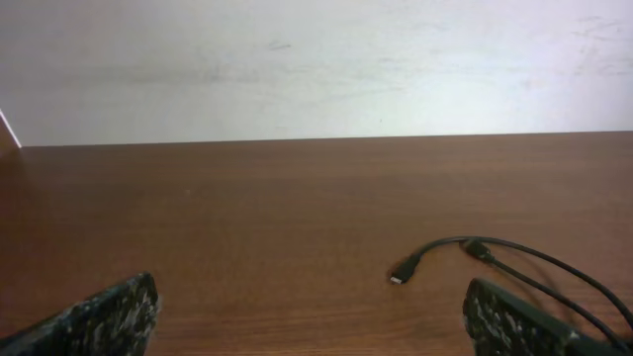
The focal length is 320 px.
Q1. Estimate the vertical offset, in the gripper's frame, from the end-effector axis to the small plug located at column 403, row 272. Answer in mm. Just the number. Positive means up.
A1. -156

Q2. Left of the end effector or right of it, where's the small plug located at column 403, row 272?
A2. right

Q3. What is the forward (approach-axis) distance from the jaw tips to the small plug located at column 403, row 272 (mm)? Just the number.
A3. 179

